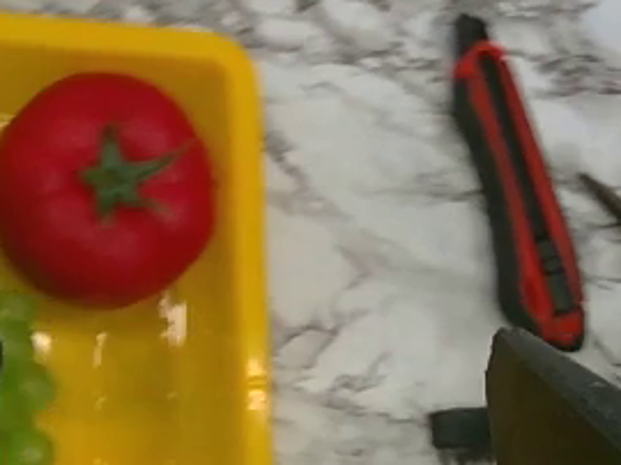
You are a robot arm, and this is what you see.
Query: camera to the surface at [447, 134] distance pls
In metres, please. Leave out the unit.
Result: 0.420
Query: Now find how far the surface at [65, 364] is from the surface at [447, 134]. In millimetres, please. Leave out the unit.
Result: 201
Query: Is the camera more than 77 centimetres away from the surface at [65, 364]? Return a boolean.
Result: False
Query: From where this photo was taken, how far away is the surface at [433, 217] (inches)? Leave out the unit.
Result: 16.0
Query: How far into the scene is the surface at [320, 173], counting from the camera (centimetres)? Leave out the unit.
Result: 39.2
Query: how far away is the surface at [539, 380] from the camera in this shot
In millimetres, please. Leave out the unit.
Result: 121
